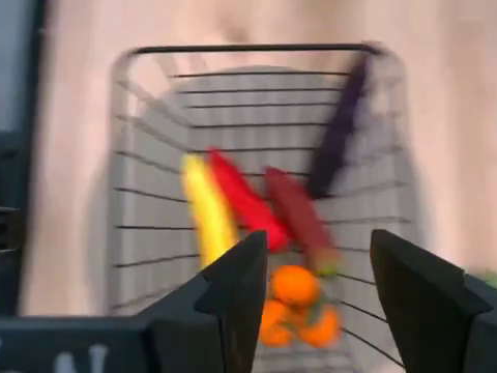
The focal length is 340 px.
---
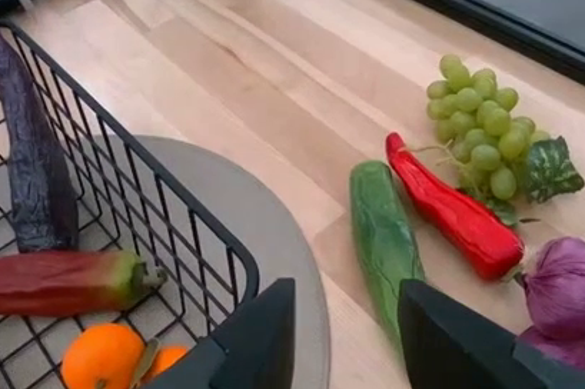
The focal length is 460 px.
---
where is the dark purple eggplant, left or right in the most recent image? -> left
